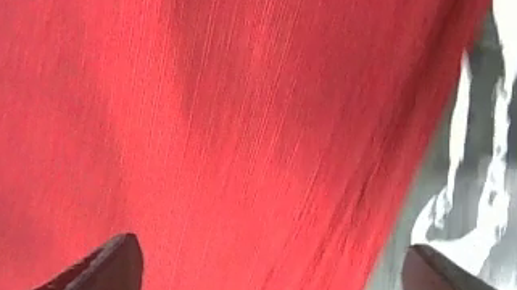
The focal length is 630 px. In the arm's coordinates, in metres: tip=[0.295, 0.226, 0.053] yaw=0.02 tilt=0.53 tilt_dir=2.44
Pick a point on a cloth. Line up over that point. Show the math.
Cloth: pixel (65, 15)
Spot straight below the gripper: (322, 180)
Gap right in the image ≈ -0.078 m
Gap up in the image ≈ 0.041 m
Image right, in the arm's axes = (cos(yaw), sin(yaw)) = (cos(0.02), sin(0.02)) = (1.000, 0.020)
Image up, in the arm's axes = (-sin(yaw), cos(yaw)) = (-0.020, 1.000)
Move = gap right · image right + gap up · image up = -0.078 · (1.000, 0.020) + 0.041 · (-0.020, 1.000) = (-0.079, 0.039) m
New position = tip + move = (0.295, 0.226) + (-0.079, 0.039) = (0.216, 0.265) m
Distance to move = √((-0.079)² + 0.039²) = 0.088 m
Lined up before the move (within 0.02 m)? 0.088 ≥ 0.02, so no
